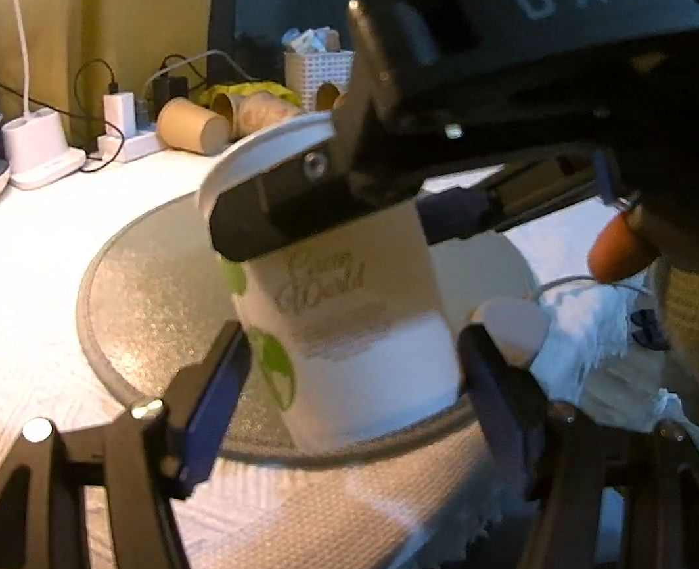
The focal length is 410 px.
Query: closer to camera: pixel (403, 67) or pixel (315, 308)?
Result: pixel (403, 67)
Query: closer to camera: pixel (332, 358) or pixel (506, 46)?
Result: pixel (506, 46)
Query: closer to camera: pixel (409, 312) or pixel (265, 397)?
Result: pixel (409, 312)
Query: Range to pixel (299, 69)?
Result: 57.1 cm
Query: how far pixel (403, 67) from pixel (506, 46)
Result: 1.2 cm
